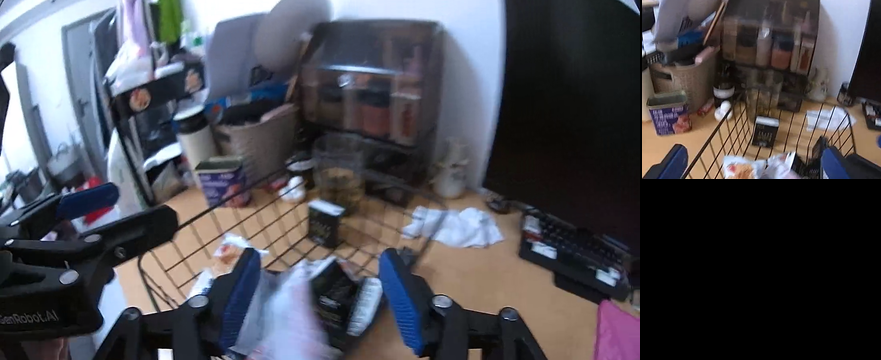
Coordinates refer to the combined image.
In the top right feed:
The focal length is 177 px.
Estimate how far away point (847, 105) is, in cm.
54.0
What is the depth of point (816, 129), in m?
0.45
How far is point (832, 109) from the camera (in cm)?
51.9
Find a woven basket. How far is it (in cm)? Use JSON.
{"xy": [690, 79], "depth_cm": 39.9}
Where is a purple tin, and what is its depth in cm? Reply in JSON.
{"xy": [670, 113], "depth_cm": 35.4}
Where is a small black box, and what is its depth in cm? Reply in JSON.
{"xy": [765, 131], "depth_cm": 36.2}
